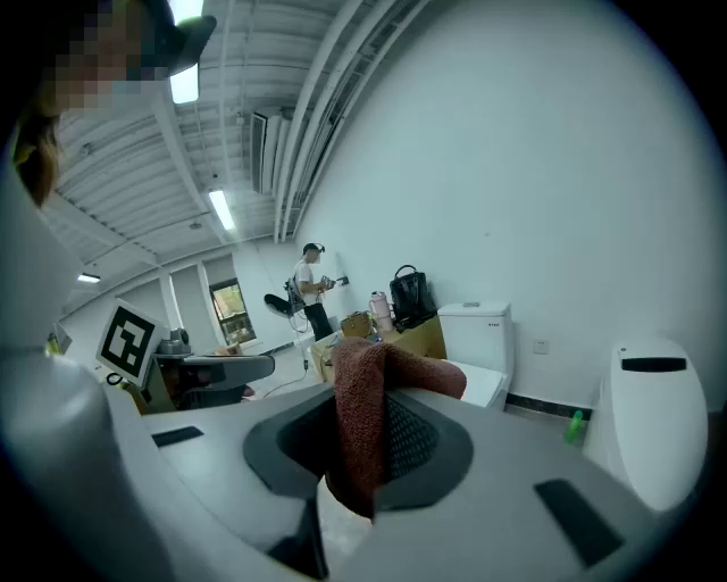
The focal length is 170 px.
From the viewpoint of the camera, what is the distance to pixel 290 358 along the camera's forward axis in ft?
10.262

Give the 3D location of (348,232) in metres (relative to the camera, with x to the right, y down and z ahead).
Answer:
(-0.176, -0.704, 1.860)

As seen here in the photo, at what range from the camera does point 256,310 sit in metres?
3.427

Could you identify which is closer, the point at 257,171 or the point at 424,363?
the point at 424,363

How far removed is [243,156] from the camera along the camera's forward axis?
1452 millimetres

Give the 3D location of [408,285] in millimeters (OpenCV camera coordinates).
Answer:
(278, -57, 1048)

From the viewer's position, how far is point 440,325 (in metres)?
1.075

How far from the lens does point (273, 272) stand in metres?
3.644

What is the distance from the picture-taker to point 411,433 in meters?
0.066

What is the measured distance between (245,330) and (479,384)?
4.174 metres

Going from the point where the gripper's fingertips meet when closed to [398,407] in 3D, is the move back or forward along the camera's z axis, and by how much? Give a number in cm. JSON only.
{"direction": "back", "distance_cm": 2.8}

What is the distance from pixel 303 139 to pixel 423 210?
1431 mm

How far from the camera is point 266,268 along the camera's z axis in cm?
357.8

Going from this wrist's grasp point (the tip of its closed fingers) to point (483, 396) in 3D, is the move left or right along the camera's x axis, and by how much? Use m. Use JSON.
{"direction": "right", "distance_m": 0.499}

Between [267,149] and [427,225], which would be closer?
[427,225]

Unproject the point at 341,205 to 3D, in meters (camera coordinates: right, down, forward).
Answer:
(-0.255, -1.023, 1.812)

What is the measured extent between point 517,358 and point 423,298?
26.38 inches

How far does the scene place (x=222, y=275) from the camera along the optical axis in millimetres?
3197

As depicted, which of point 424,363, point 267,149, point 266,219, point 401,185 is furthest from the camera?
point 266,219

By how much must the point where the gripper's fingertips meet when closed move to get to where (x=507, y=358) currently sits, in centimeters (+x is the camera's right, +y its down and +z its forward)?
(67.4, 24.3, 52.8)

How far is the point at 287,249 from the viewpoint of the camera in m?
3.820

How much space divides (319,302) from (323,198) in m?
1.417

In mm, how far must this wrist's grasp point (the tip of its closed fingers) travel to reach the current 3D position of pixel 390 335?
919

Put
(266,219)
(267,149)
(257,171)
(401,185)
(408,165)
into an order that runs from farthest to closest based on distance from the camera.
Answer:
(266,219)
(257,171)
(267,149)
(401,185)
(408,165)

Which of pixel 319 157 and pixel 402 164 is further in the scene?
pixel 319 157

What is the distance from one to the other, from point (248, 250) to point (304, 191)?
2103 millimetres

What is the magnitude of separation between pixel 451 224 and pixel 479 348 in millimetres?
698
